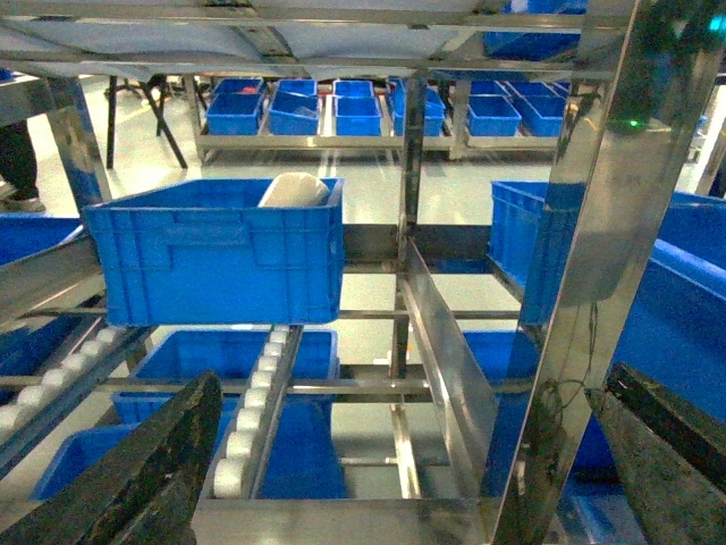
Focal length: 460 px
Please give distance of the smaller blue bin at pixel 216,256 from the roller track at pixel 255,414. (in centimetres) Round it.

23 cm

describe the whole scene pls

A metal rack with roller tracks holds blue plastic bins, one of them with a pale rounded object sticking out of the top. More blue bins sit on another rack in the background, over a light floor. Dark textured gripper fingers show at the lower left and right edges.

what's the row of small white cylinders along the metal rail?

It's a roller track on the rack.

Tell me which of the smaller blue bin at pixel 216,256 and the surface at 411,479 sits nearer to the lens.

the smaller blue bin at pixel 216,256

What's the camera depth reading for the roller track at pixel 255,414 in centimetres? Round it.

44 cm

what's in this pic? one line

A gripper-mounted camera view of a shiny metal rack with blue plastic bins, and another rack of bins behind it.

